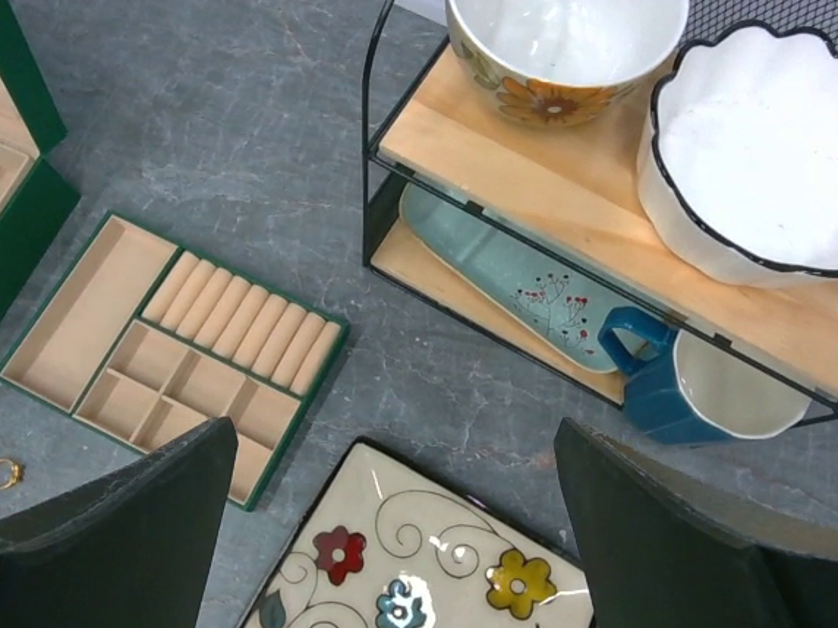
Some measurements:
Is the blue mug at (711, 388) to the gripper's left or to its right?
right
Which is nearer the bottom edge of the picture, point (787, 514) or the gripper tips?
point (787, 514)
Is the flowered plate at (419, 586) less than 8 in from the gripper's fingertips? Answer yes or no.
no
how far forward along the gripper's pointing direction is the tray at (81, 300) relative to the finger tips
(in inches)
9.6
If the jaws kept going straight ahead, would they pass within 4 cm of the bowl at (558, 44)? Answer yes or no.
no
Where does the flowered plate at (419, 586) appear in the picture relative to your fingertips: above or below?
below
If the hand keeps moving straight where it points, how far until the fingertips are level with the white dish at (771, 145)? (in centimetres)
20.7
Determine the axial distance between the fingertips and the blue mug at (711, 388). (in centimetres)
11.7
